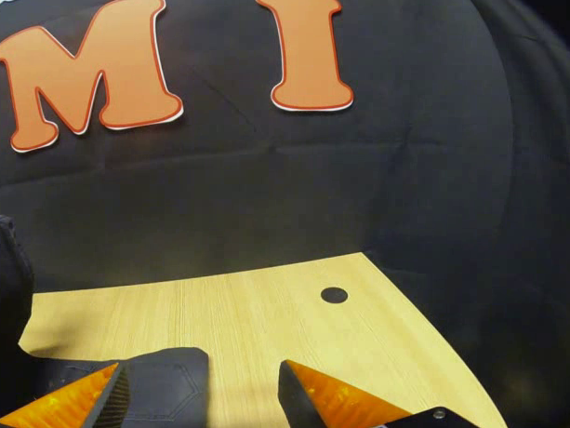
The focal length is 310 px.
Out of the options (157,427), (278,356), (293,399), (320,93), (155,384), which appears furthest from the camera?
(320,93)

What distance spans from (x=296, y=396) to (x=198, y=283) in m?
0.557

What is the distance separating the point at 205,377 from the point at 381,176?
550mm

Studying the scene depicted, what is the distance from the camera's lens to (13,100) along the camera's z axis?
362 millimetres

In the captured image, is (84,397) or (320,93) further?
(320,93)

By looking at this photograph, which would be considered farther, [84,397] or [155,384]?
[155,384]

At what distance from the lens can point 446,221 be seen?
734mm

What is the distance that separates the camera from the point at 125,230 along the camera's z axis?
0.552 metres

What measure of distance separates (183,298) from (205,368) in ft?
0.772

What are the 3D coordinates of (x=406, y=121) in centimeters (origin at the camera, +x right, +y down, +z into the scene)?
(27.5, -22.4, 58.3)

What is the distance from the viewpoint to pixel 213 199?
1.872 ft

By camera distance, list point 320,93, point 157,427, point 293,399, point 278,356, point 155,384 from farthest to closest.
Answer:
point 320,93, point 278,356, point 155,384, point 157,427, point 293,399

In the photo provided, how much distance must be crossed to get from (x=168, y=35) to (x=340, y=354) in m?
0.659

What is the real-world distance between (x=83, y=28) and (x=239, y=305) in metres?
0.676

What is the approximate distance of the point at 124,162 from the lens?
49.0cm

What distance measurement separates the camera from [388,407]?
94 millimetres

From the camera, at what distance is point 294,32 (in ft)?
1.479

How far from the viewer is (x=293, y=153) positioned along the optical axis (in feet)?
1.847

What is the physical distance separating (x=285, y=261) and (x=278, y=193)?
0.635 feet

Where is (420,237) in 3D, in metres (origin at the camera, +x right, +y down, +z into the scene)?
(0.366, 0.059, 0.737)

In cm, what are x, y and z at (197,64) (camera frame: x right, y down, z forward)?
(-12.7, -29.6, 44.3)

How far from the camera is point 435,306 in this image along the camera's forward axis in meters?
0.692

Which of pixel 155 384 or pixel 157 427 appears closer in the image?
pixel 157 427
